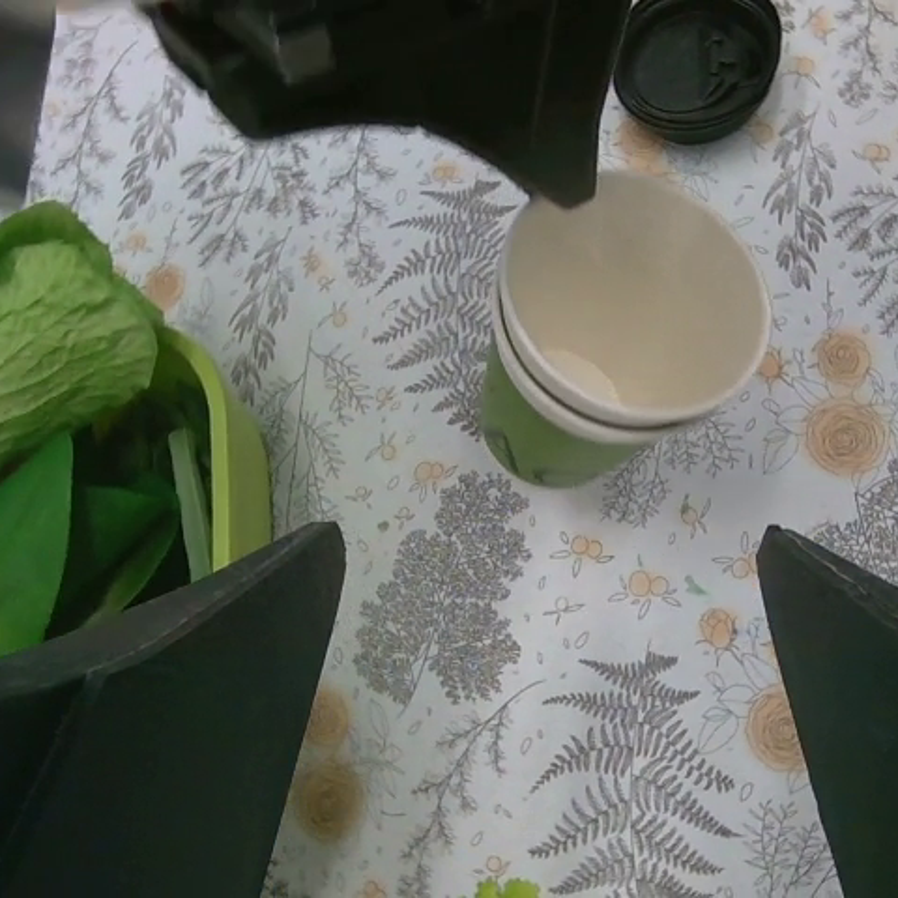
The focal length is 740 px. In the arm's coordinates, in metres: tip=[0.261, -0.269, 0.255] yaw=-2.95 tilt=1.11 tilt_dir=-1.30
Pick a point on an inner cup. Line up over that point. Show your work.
Inner cup: pixel (637, 309)
Where the gripper would land: (628, 595)
Gap right in the picture ≈ 0.012 m
Gap up in the picture ≈ 0.095 m
Picture right, in the arm's axes = (cos(yaw), sin(yaw)) = (cos(-2.95), sin(-2.95)) = (-0.982, -0.190)
Picture up, in the arm's axes = (-sin(yaw), cos(yaw)) = (0.190, -0.982)
Move = gap right × picture right + gap up × picture up = 0.012 × (-0.982, -0.190) + 0.095 × (0.190, -0.982) = (0.006, -0.096) m
Target = tip + move = (0.261, -0.269) + (0.006, -0.096) = (0.267, -0.365) m
Distance to move = √(0.006² + (-0.096)²) = 0.096 m
Lined up already (within 0.02 m)? 0.096 ≥ 0.02, so no
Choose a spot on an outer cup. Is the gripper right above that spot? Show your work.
Outer cup: pixel (537, 438)
Where the gripper would land: (628, 595)
Gap right in the picture ≈ -0.023 m
Gap up in the picture ≈ 0.048 m
Picture right, in the arm's axes = (cos(yaw), sin(yaw)) = (cos(-2.95), sin(-2.95)) = (-0.982, -0.190)
Picture up, in the arm's axes = (-sin(yaw), cos(yaw)) = (0.190, -0.982)
Move = gap right × picture right + gap up × picture up = -0.023 × (-0.982, -0.190) + 0.048 × (0.190, -0.982) = (0.032, -0.043) m
Target = tip + move = (0.261, -0.269) + (0.032, -0.043) = (0.293, -0.312) m
Distance to move = √(0.032² + (-0.043)²) = 0.054 m
Lined up (within 0.02 m)? 0.054 ≥ 0.02, so no
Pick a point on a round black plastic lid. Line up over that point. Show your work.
Round black plastic lid: pixel (695, 70)
Where the gripper would land: (628, 595)
Gap right in the picture ≈ 0.042 m
Gap up in the picture ≈ 0.285 m
Picture right, in the arm's axes = (cos(yaw), sin(yaw)) = (cos(-2.95), sin(-2.95)) = (-0.982, -0.190)
Picture up, in the arm's axes = (-sin(yaw), cos(yaw)) = (0.190, -0.982)
Move = gap right × picture right + gap up × picture up = 0.042 × (-0.982, -0.190) + 0.285 × (0.190, -0.982) = (0.013, -0.288) m
Target = tip + move = (0.261, -0.269) + (0.013, -0.288) = (0.274, -0.557) m
Distance to move = √(0.013² + (-0.288)²) = 0.288 m
Lined up already (within 0.02 m)? 0.288 ≥ 0.02, so no
